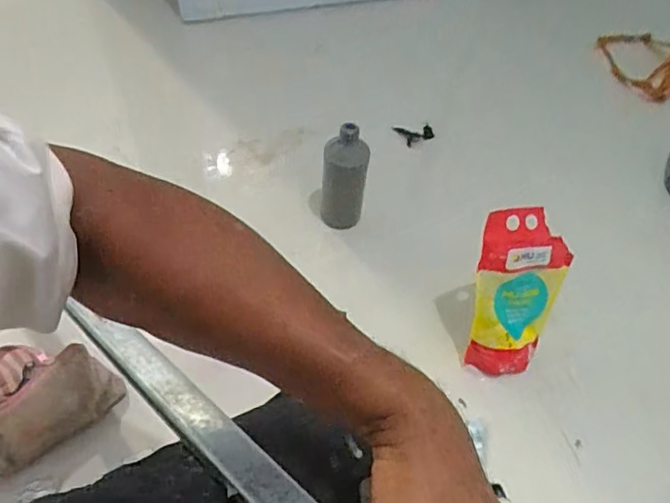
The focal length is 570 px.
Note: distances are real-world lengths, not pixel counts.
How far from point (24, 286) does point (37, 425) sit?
0.542 meters

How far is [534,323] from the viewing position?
837 mm

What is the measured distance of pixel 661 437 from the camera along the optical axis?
2.942 feet

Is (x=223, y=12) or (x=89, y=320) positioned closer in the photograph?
(x=89, y=320)

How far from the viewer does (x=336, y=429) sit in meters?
0.432

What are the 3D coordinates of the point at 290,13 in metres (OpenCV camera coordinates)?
(-0.108, -0.582, 1.402)

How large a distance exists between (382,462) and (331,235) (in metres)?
0.739

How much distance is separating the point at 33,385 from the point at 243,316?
0.547 metres

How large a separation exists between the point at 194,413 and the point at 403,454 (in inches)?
7.16

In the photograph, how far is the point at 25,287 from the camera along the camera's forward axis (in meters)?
0.262

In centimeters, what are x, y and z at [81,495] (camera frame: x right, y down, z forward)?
(-17.8, 17.2, 40.2)

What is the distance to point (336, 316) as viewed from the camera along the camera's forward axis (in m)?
0.340

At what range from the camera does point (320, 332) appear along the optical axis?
0.324 meters

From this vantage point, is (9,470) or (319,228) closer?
(9,470)

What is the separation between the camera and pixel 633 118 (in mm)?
1294

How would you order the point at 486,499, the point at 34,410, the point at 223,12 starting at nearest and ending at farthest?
the point at 486,499 < the point at 34,410 < the point at 223,12

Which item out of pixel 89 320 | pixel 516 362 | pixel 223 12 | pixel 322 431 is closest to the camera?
pixel 322 431

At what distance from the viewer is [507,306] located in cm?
81.5

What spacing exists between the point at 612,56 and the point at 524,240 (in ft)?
2.531

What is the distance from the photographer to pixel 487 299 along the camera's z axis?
0.802 m

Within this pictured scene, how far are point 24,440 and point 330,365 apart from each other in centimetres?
57.8

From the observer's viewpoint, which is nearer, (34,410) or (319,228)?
(34,410)

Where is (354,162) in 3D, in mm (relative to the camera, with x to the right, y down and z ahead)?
(33, -148, 952)
